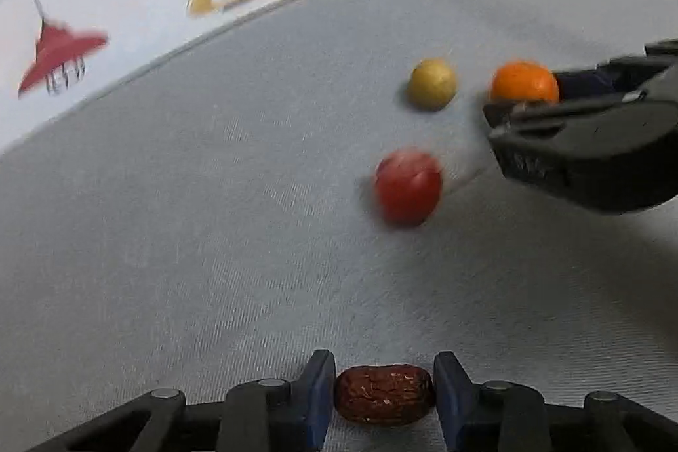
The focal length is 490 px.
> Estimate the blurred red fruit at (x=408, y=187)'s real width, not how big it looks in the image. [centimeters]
2.9 cm
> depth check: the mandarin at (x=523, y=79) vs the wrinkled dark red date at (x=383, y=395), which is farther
The mandarin
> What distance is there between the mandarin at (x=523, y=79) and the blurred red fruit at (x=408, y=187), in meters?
0.087 m
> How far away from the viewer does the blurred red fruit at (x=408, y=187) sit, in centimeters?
20.0 cm
